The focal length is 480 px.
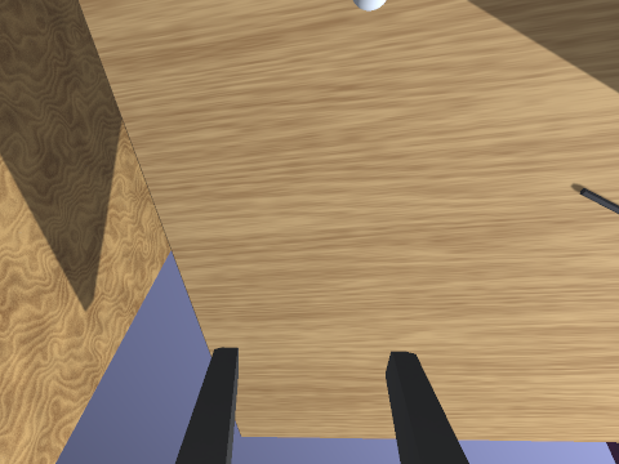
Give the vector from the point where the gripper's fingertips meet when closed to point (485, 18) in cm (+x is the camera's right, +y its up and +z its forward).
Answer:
(12.6, 18.2, 24.6)

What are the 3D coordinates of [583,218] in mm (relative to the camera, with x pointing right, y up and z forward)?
(241, 12, 440)

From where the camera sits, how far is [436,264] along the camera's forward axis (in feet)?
1.582

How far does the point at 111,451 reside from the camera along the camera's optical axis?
2272 mm

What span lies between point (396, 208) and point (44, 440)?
0.610 metres

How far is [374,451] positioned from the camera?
2.055 metres

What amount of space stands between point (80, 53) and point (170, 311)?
1.053 m

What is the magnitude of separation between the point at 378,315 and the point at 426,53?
274mm

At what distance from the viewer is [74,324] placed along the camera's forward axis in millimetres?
764

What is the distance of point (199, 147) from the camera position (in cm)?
43.2

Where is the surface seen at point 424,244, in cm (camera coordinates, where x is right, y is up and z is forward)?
(11.0, -1.2, 47.0)

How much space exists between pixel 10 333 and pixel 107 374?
4.735 ft

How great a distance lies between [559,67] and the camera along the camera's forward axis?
0.370m

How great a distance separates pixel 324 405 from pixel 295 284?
20.4cm

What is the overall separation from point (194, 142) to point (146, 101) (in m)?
0.053

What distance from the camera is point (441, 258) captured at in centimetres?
47.7

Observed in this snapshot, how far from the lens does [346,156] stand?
42.5 cm

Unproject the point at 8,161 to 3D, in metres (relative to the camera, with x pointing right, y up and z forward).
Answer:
(-0.418, 0.098, 0.649)

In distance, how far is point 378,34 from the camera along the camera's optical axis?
366 mm
